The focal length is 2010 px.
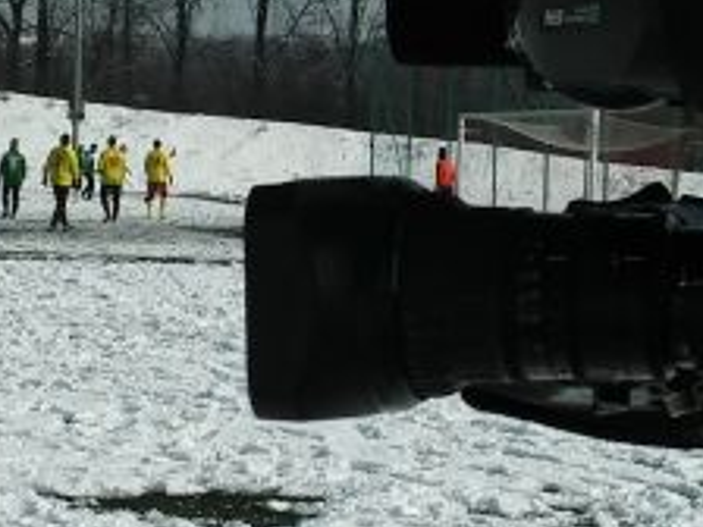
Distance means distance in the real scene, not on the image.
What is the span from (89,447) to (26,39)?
6099 cm

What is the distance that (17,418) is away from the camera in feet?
32.3

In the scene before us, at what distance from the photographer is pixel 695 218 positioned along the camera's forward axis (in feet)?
8.17

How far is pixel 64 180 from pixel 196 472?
24330mm

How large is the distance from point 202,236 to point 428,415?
21104 millimetres

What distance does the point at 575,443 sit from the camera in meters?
9.23

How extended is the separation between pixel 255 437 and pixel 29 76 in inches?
2295

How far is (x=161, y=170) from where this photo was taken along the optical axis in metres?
37.7

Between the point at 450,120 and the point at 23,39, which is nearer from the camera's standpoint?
the point at 450,120

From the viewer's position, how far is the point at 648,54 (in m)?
2.20

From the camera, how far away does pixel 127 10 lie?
67961 mm

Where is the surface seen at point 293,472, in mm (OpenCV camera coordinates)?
(-242, 869, 8390)

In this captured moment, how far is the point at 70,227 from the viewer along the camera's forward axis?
107 ft

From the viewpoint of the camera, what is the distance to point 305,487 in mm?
8039

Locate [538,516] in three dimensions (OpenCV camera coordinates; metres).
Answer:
(0.70, 0.94, 7.52)

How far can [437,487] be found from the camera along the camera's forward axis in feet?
26.4

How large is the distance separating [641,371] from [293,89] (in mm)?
61638

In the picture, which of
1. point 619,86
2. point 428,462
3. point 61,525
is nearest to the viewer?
point 619,86

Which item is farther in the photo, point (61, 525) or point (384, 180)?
point (61, 525)

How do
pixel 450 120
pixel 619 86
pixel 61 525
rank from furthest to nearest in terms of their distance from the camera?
pixel 450 120 → pixel 61 525 → pixel 619 86

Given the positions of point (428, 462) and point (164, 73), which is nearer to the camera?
point (428, 462)

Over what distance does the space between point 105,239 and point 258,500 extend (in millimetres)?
21437

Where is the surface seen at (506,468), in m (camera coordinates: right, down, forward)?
(0.66, 0.87, 8.54)
